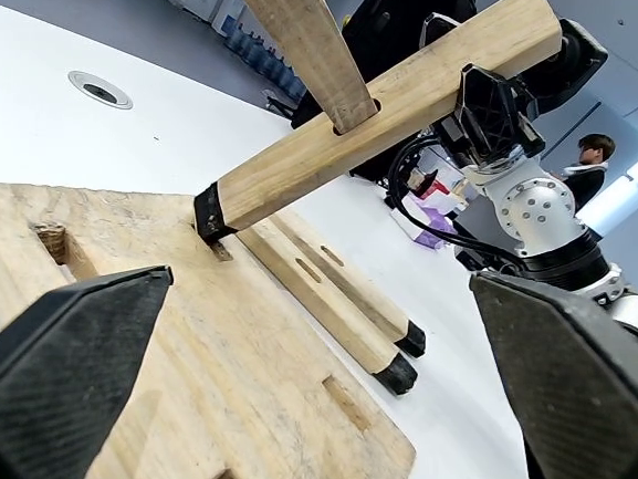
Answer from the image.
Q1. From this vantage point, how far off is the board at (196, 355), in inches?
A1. about 6.1 inches

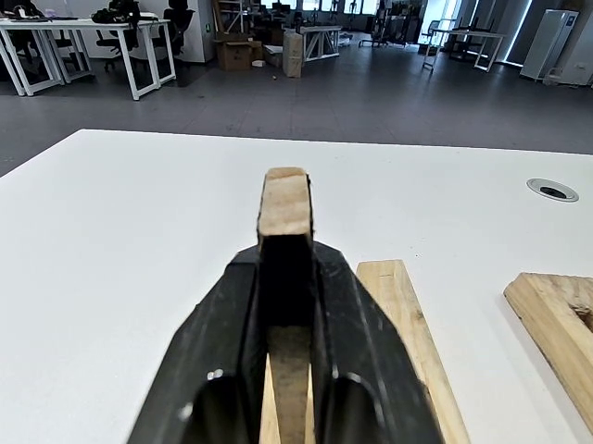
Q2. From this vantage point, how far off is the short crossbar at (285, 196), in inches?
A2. about 2.9 inches

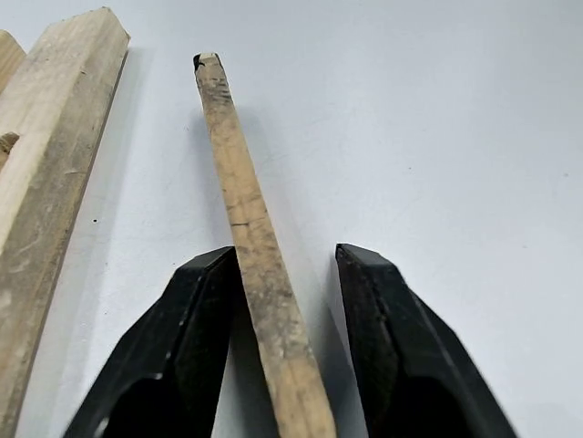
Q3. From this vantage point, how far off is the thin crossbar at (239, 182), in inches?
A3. about 3.4 inches

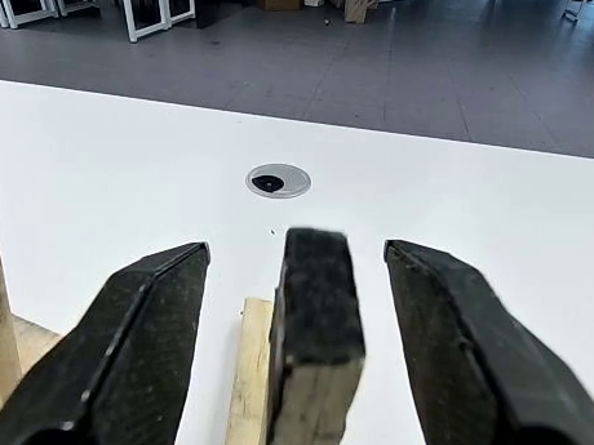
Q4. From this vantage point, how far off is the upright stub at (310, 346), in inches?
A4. about 2.5 inches

